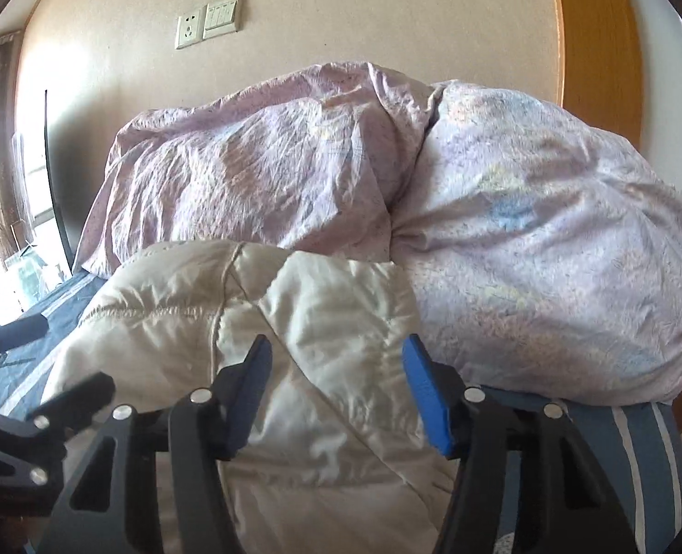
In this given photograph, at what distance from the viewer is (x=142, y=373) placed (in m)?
0.12

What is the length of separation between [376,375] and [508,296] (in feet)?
0.58

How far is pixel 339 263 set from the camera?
183mm

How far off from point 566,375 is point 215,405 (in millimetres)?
330

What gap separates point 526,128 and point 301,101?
25.0 cm

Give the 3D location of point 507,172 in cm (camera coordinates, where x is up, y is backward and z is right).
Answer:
(9.7, -22.0, 15.7)

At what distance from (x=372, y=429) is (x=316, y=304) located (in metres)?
0.08

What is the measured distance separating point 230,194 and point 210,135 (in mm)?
138

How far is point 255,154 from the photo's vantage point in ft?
0.98

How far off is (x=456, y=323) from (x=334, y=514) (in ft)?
0.72

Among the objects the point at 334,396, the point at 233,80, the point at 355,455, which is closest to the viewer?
the point at 355,455

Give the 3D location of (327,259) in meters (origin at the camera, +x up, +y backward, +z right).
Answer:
(0.012, -0.188, -0.009)

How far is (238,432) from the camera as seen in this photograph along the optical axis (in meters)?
0.07

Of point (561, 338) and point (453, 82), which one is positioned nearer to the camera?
point (561, 338)

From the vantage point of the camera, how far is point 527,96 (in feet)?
0.66

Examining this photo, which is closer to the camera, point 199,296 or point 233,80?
point 199,296

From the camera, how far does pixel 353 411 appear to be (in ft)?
0.44

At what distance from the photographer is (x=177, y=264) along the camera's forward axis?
179 millimetres

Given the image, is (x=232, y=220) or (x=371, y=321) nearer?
(x=371, y=321)

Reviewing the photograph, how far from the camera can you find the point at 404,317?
0.536ft

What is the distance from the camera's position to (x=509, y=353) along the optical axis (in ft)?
0.81

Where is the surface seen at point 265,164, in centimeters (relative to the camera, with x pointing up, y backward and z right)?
(12.7, -29.4, -8.5)

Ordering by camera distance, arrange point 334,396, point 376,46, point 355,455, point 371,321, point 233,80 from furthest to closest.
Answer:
point 233,80 → point 376,46 → point 371,321 → point 334,396 → point 355,455
